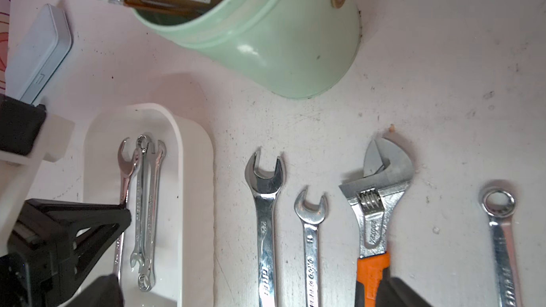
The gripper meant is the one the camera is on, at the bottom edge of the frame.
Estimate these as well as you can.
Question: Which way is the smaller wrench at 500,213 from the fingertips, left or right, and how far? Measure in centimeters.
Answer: 16.6 centimeters to the right

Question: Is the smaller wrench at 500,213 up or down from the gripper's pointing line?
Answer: down

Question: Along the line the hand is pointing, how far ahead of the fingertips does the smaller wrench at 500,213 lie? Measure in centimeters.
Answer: 8.0 centimeters

